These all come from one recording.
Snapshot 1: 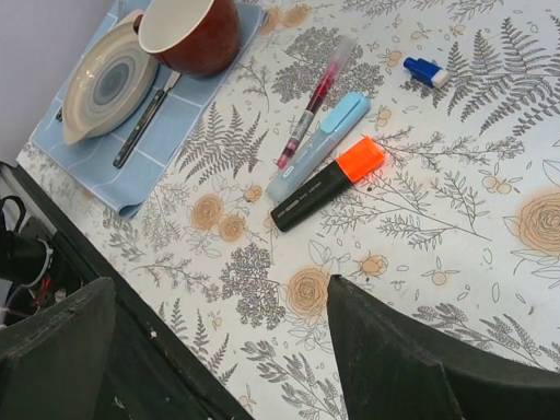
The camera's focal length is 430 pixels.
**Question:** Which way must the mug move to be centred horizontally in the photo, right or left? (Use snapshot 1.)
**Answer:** Right

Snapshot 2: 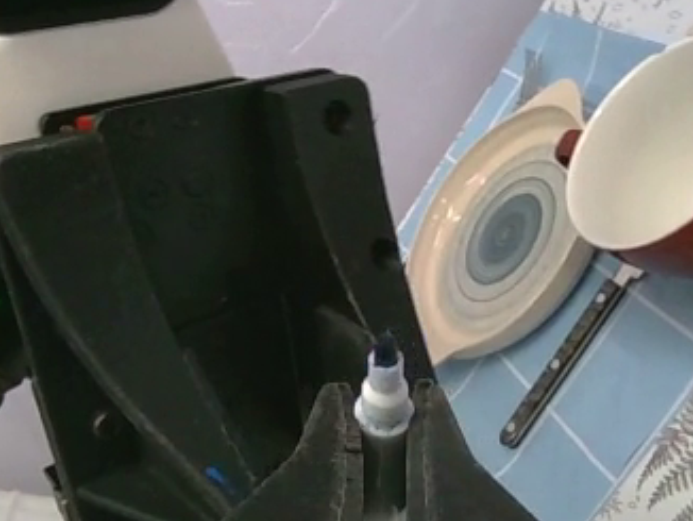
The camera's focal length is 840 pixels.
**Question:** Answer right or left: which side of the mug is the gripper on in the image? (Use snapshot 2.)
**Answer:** Left

